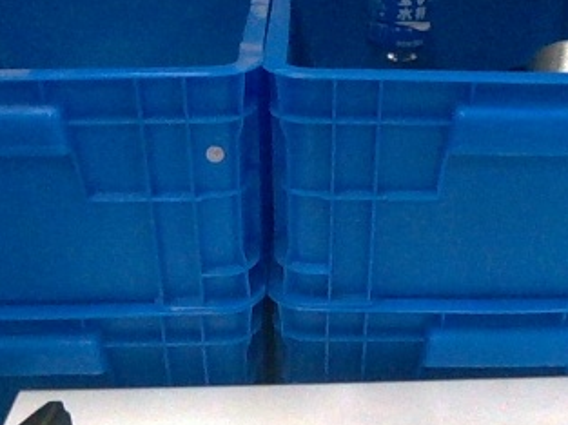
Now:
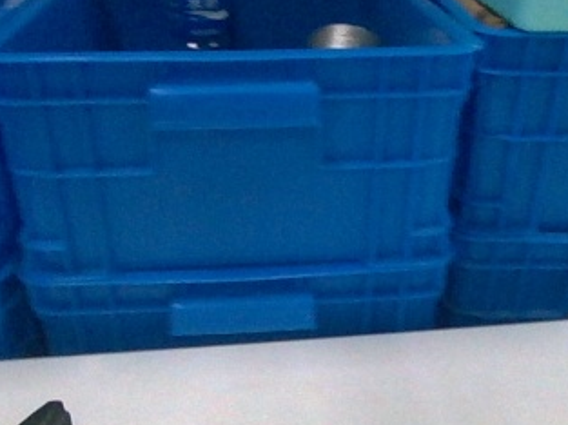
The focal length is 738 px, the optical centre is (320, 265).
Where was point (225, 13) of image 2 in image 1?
[428, 24]
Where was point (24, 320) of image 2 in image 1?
[259, 343]
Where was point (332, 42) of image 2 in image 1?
[567, 59]
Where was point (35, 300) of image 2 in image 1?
[285, 324]
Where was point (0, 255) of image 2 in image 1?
[255, 276]
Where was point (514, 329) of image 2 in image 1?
out of view
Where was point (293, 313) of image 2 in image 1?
[554, 349]
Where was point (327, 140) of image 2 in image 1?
out of view
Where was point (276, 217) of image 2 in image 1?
[552, 247]
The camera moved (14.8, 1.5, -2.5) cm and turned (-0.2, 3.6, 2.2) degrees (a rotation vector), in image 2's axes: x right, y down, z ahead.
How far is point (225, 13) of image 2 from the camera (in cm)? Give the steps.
Same point in image 1: (428, 24)
Lens distortion: small
Without the rotation = (428, 24) rotated by (0.2, -3.6, -2.2) degrees = (372, 20)
Parallax in x = 372 − 225 = 147 px
Pixels from centre = 372 − 320 = 52 px
Depth = (focal length × move right − pixels from centre × move ahead) / parallax = (738 × 14.8 − 52 × (-2.5)) / 147 = (10922.4 − (-130)) / 147 = 11052.4 / 147 = 75.2 cm
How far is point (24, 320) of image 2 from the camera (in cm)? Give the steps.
Same point in image 1: (259, 343)
Lens distortion: small
Without the rotation = (259, 343) rotated by (0.2, -3.6, -2.2) degrees = (215, 344)
Parallax in x = 215 − 24 = 191 px
Pixels from centre = 215 − 320 = -105 px
Depth = (focal length × move right − pixels from centre × move ahead) / parallax = (738 × 14.8 − (-105) × (-2.5)) / 191 = (10922.4 − 262.5) / 191 = 10659.9 / 191 = 55.8 cm
